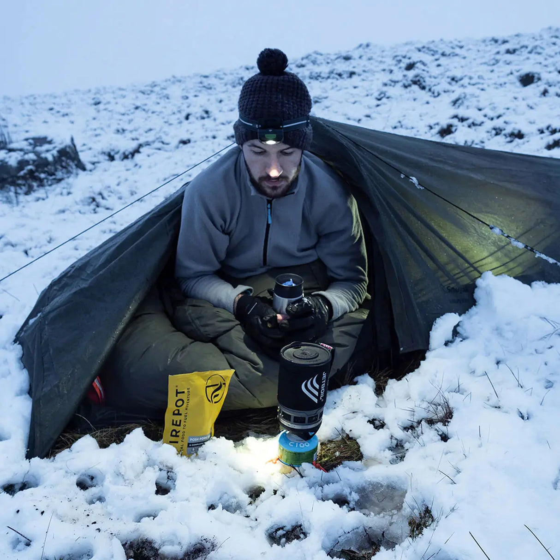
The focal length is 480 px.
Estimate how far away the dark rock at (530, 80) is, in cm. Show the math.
Edges: (519, 83), (539, 74)
True size ≈ 36.3 cm
Size in pixels = √((539 - 519)² + (83 - 74)²) = 22 px
Distance from the camera = focal length · true size / size in pixels = 480 · 36.3 / 22 = 792.0 cm
